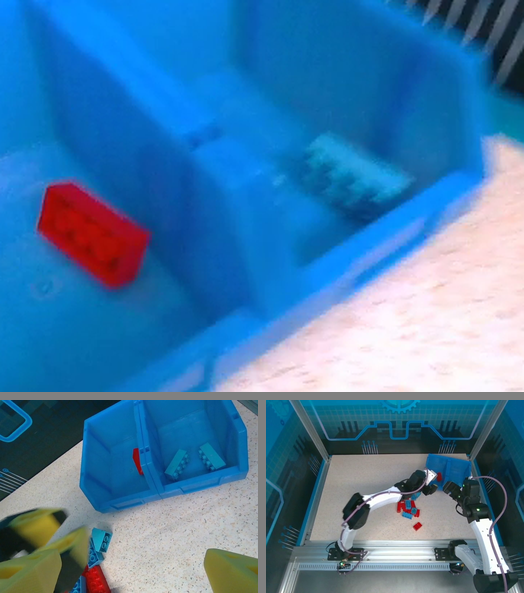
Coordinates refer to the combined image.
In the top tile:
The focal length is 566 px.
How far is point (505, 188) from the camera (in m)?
0.387
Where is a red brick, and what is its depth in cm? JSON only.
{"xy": [91, 232], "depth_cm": 31.2}
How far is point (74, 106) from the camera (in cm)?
32.7
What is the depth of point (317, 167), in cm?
35.1
